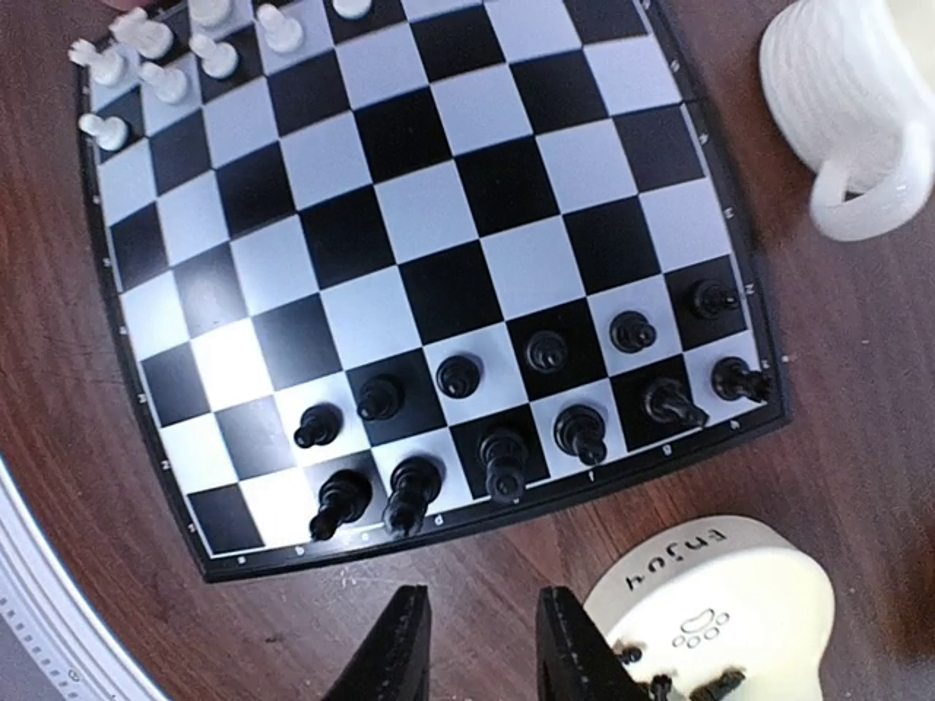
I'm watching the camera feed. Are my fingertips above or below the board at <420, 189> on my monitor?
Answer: Below
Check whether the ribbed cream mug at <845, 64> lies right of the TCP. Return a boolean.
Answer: True
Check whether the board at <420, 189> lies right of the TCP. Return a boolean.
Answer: False
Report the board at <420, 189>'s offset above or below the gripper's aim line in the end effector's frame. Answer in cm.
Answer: up: 6.9
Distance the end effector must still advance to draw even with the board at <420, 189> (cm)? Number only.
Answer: 12.2
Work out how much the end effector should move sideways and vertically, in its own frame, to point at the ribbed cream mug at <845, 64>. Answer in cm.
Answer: right: 13.6 / up: 13.2
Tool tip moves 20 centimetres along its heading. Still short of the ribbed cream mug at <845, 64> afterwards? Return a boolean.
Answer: False
